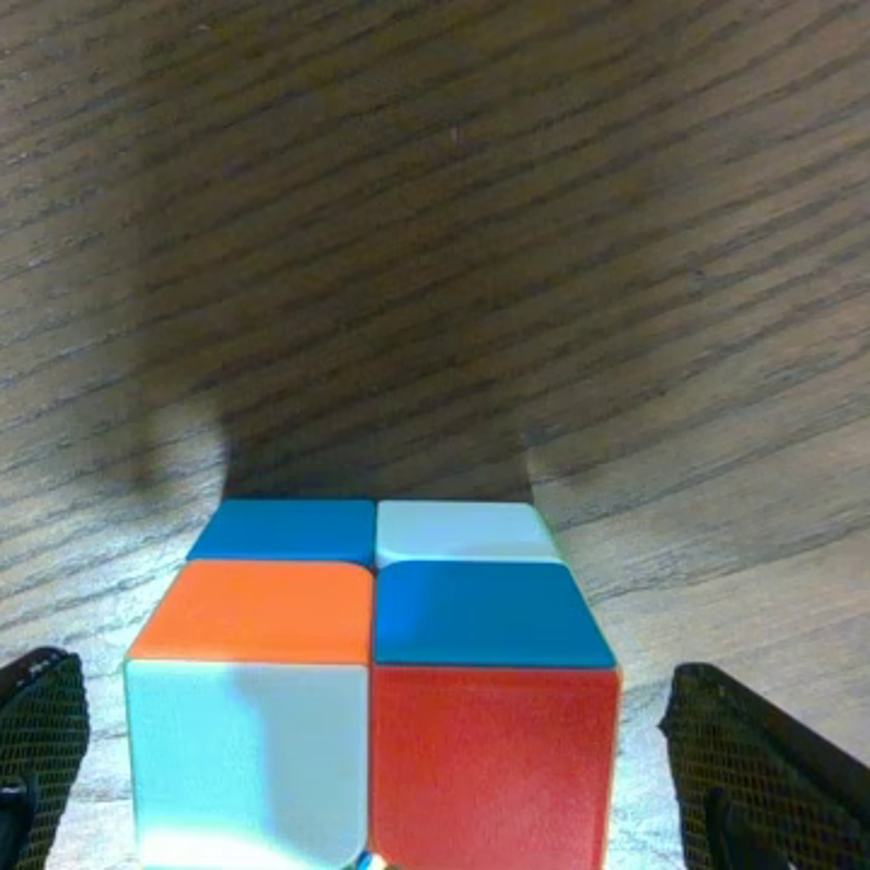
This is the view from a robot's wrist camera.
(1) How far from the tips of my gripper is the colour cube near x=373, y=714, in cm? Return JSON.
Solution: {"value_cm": 2}
